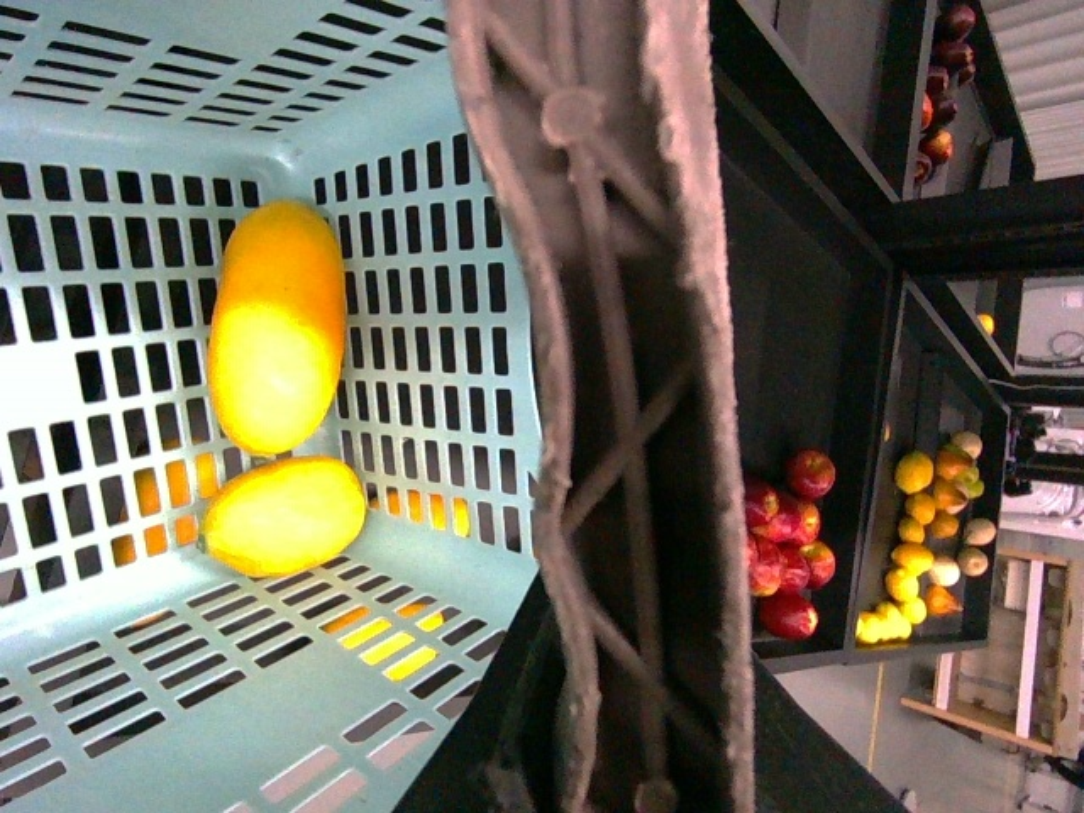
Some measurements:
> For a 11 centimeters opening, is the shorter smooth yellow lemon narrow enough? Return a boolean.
true
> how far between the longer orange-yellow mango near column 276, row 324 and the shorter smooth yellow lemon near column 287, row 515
Somewhere around 8.6 centimeters.
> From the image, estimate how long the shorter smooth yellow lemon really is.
Around 7.3 centimeters long.
